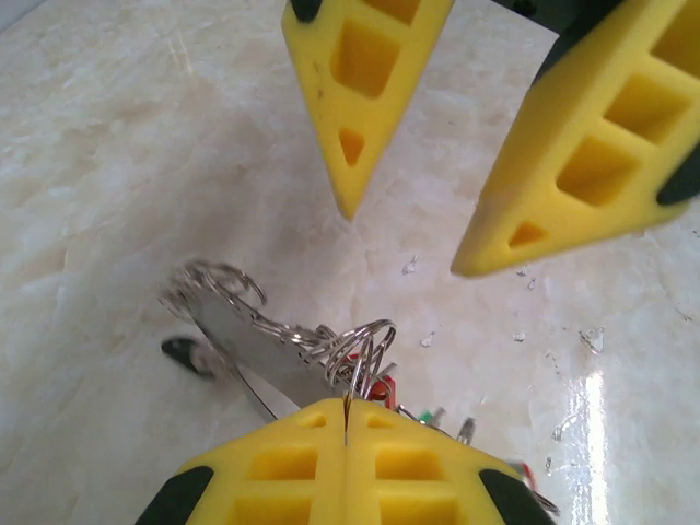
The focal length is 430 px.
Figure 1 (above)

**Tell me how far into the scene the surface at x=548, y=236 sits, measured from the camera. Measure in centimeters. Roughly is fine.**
~8 cm.

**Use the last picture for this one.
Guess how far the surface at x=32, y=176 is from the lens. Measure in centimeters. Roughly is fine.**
~34 cm.

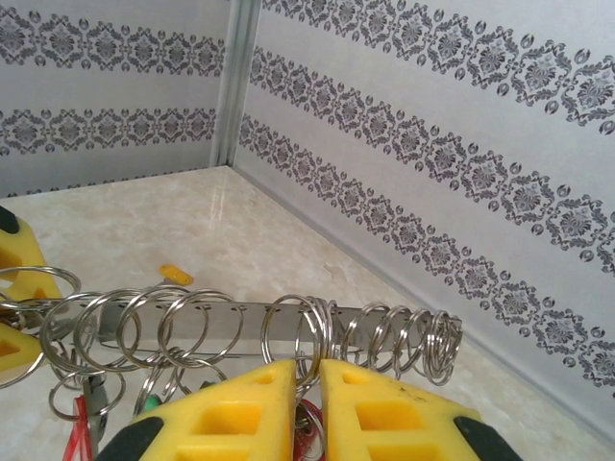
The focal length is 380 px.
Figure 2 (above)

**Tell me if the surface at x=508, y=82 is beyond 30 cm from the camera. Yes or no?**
Yes.

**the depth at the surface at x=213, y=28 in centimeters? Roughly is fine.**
~69 cm.

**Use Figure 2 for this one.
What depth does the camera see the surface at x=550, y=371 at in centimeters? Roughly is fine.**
~50 cm.

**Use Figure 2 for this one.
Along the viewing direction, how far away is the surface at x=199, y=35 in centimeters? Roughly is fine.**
~68 cm.

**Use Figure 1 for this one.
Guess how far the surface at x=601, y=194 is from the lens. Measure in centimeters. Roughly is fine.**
~8 cm.

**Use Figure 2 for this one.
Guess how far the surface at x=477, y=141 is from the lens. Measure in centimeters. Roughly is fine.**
~50 cm.

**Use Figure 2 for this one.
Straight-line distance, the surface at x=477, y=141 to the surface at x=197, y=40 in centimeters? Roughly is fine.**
~51 cm.

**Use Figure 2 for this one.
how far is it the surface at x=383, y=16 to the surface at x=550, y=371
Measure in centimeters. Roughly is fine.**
~55 cm.

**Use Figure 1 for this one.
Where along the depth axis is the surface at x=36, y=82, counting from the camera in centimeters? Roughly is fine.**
~41 cm.

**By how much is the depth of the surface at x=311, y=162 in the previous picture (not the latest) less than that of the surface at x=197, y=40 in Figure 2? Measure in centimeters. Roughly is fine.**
34 cm.

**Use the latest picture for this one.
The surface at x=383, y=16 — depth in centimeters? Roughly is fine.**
~55 cm.

